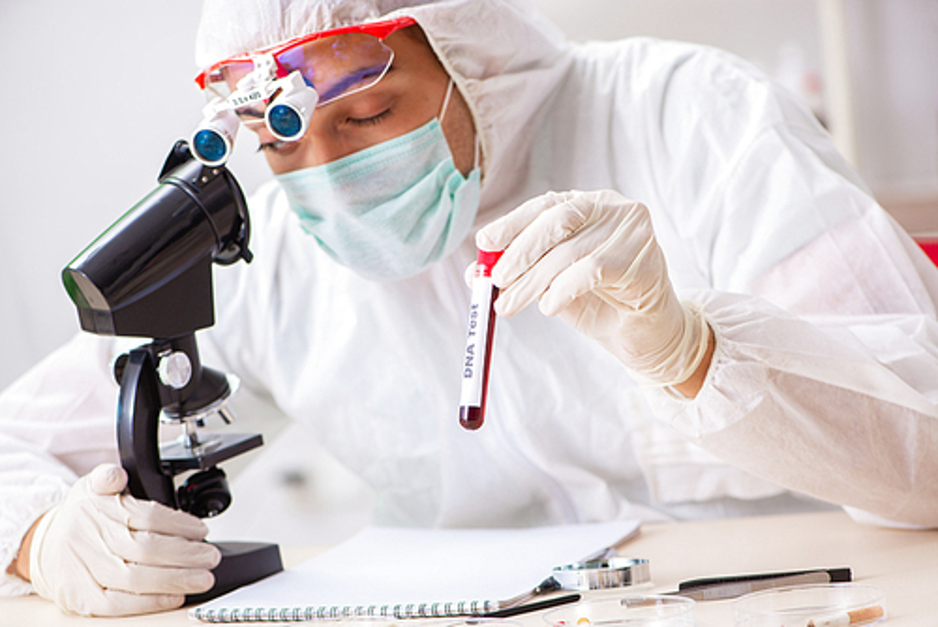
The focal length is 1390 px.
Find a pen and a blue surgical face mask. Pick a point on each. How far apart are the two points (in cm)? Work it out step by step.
Pen: at (755, 582), depth ≈ 79.8 cm
Blue surgical face mask: at (387, 205), depth ≈ 99.7 cm
Difference in the image plane ≈ 32.2 cm
Depth difference = 99.7 − 79.8 = 19.9 cm
Distance = √(difference in the image plane² + depth difference²) = √(32.2² + 19.9²) = 37.9 cm
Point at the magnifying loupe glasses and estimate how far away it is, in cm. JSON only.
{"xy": [289, 83], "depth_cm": 89.5}
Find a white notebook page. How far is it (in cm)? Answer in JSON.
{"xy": [426, 565], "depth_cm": 94.0}
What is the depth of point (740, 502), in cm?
108.0
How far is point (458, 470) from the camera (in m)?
1.11
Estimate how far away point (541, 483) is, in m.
1.10
